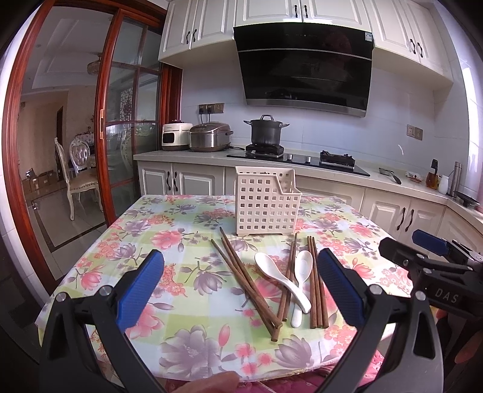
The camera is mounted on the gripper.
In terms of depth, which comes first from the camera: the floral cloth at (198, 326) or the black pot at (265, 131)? the floral cloth
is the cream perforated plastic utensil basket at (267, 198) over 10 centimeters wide yes
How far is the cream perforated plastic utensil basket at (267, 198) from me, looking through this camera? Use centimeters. 40.7 centimeters
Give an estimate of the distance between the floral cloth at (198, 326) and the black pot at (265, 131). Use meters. 1.073 meters
